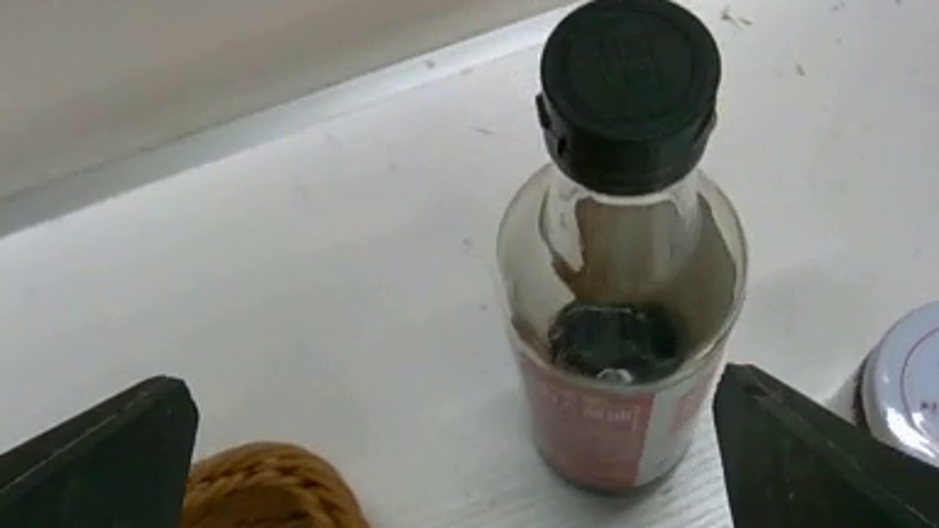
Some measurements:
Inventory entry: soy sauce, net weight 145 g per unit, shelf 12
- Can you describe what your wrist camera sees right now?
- I see a glass bottle with a black cap and a red and white label, holding some dark liquid, on a white surface. Part of a woven brown object shows at the bottom, and a round pale lid is at the right edge. My two dark gripper fingers come in from the lower corners.
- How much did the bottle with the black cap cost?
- I can't tell its price from the photo.
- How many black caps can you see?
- I can see one black cap.
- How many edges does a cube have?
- Twelve edges
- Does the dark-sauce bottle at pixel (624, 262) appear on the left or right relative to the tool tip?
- Aligning the TCP with the dark-sauce bottle at pixel (624, 262) requires a shift to the right.
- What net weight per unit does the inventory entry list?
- The entry lists 145 g per unit.
